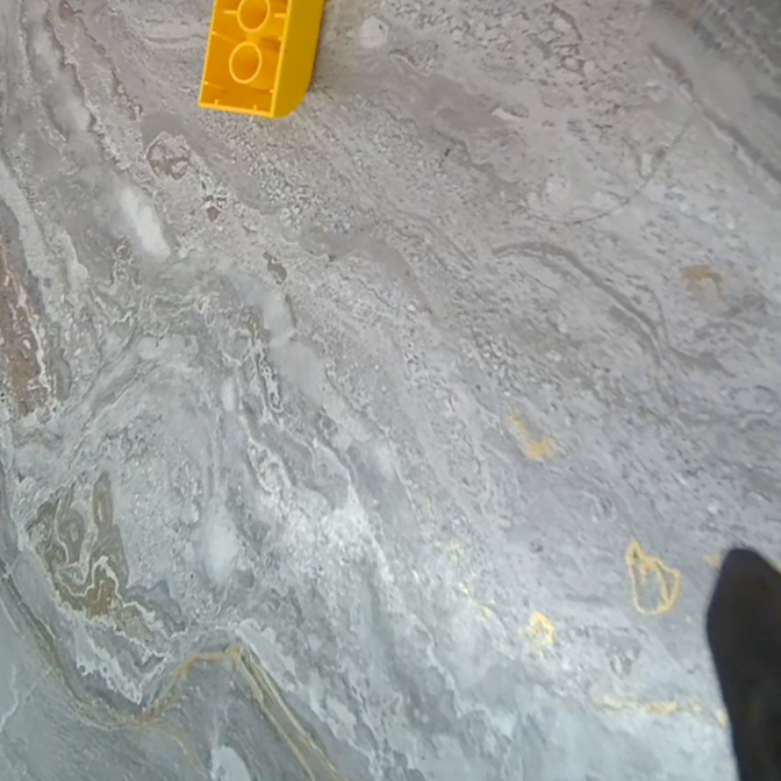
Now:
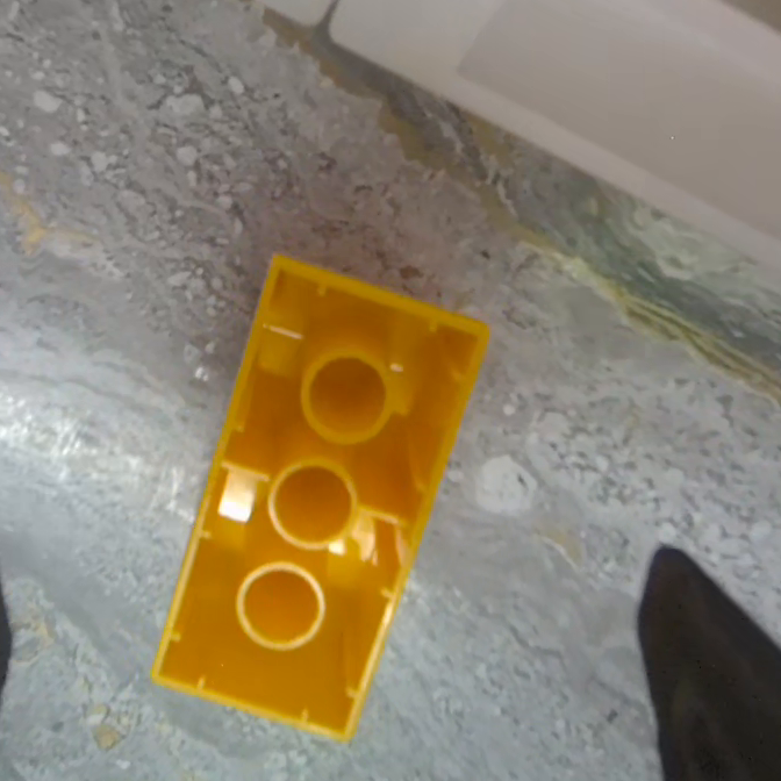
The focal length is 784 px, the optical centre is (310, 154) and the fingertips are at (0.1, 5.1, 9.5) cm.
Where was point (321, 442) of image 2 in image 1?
out of view
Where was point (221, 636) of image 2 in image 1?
[224, 81]
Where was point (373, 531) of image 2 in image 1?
[275, 22]
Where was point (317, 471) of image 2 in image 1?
out of view
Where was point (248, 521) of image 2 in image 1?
[232, 30]
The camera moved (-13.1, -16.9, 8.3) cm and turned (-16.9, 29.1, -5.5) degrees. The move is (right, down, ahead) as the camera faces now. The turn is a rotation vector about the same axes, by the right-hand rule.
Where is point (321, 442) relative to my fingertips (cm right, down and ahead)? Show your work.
Same point in image 1: out of view, so can't triangulate
Estimated depth ≈ 11.5 cm
Right of the camera ≈ 0.2 cm
Down from the camera ≈ 3.9 cm
Offset = (right, down, depth) − fingertips = (0.2, 3.9, 11.5) − (0.1, 5.1, 9.5) = (0.1, -1.2, 2.0) cm
Between the fingers? no
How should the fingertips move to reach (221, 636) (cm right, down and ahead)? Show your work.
Same point in image 1: (224, 81)
Lens distortion: small
Without the rotation = (224, 81) rotated by (16.9, -29.1, 5.5) degrees = (-256, -253)
Disparity in y = -253 − 636 = -889 px
Pixels from centre = -253 − 154 = -407 px
Depth = (focal length × move down − pixels from centre × move ahead) ÷ disparity = (784 × (-16.9) − (-407) × 8.3) ÷ (-889) = (-13249.6 − (-3378.1)) ÷ (-889) = -9871.5 ÷ (-889) = 11.1 cm
Right of the camera ≈ -1.2 cm
Down from the camera ≈ 6.4 cm
Offset = (right, down, depth) − fingertips = (-1.2, 6.4, 11.1) − (0.1, 5.1, 9.5) = (-1.3, 1.3, 1.6) cm
Between the fingers? maybe
